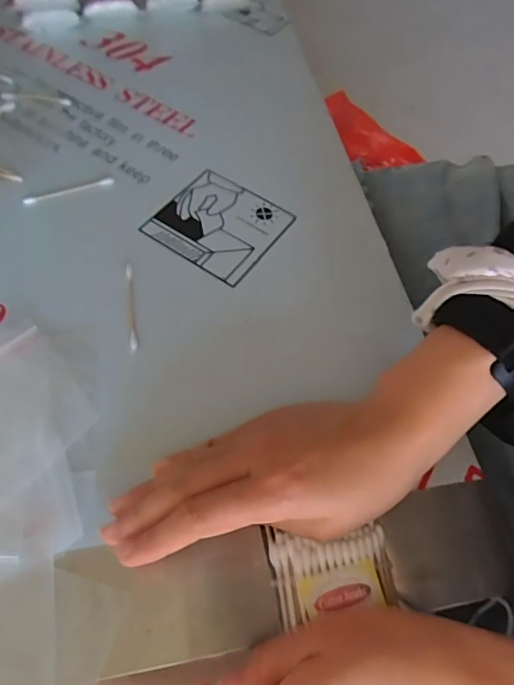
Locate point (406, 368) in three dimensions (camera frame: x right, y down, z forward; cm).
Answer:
(8.1, 1.4, 26.4)

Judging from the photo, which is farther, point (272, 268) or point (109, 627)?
point (272, 268)

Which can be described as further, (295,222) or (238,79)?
(238,79)

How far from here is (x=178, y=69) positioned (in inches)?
20.36

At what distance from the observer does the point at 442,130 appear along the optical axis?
1.676 meters

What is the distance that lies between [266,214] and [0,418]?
241 mm

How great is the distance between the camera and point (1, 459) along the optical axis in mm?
270

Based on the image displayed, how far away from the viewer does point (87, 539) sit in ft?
0.838

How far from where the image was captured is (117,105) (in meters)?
0.466

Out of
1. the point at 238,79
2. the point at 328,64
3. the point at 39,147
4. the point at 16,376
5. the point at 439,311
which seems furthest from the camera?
the point at 328,64

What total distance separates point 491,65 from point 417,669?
1781 millimetres

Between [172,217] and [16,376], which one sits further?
[172,217]

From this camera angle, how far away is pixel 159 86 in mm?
488

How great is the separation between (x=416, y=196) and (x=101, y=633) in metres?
0.389

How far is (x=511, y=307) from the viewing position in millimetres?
235

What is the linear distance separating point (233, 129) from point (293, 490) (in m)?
0.363

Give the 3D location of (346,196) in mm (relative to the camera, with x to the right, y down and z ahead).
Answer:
(77, -125, 420)

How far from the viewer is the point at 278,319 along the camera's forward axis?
348 millimetres

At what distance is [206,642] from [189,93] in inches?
18.45

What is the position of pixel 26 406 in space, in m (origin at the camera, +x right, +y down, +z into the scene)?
(-0.138, 0.038, 0.292)

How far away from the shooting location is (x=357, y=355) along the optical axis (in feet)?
1.078

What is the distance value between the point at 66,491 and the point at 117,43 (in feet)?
1.582

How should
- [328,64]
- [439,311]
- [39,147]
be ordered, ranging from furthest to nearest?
[328,64], [39,147], [439,311]
